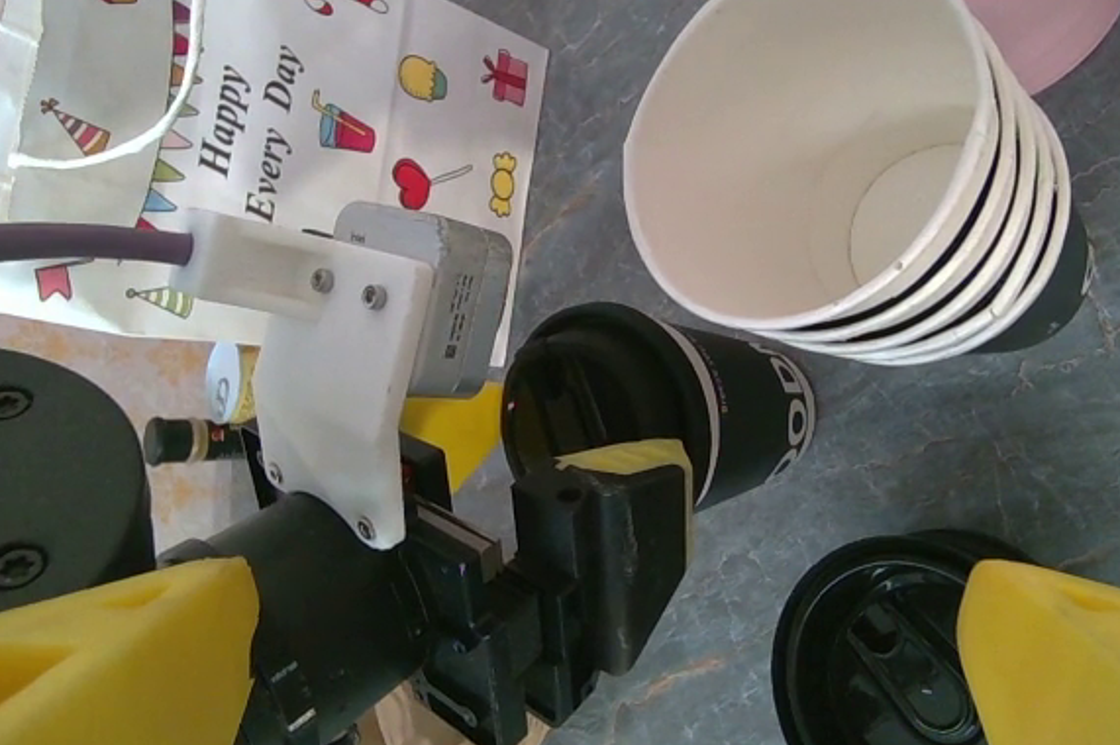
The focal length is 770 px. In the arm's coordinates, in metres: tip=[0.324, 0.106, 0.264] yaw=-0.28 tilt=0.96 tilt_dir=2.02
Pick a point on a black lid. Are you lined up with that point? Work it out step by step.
Black lid: at (871, 696)
Going straight down, the gripper lands at: (1095, 511)
Gap right in the image ~ -0.055 m
Gap up in the image ~ -0.058 m
Image right, in the arm's axes = (cos(yaw), sin(yaw)) = (cos(-0.28), sin(-0.28)) = (0.961, -0.276)
Image up, in the arm's axes = (-sin(yaw), cos(yaw)) = (0.276, 0.961)
Move = gap right * image right + gap up * image up = -0.055 * (0.961, -0.276) + (-0.058) * (0.276, 0.961) = (-0.069, -0.041) m
Target = tip + move = (0.324, 0.106) + (-0.069, -0.041) = (0.255, 0.065) m
Length of the move = sqrt((-0.069)**2 + (-0.041)**2) = 0.080 m
Lined up (within 0.02 m)? 0.080 >= 0.02, so no
